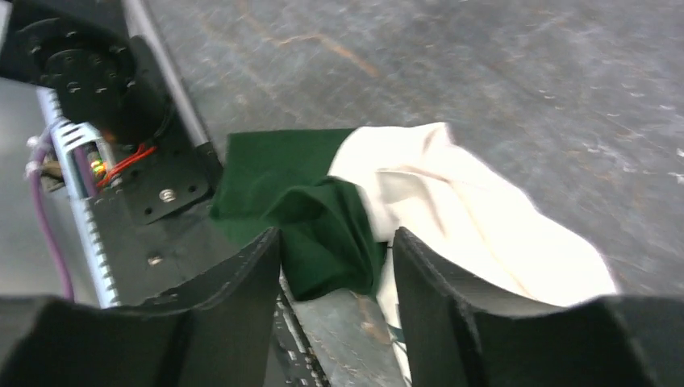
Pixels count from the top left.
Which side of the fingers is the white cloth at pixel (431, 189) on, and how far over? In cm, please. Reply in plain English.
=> Approximately 6.3 cm to the right.
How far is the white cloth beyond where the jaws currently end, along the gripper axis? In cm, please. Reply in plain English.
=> Around 7.1 cm forward.
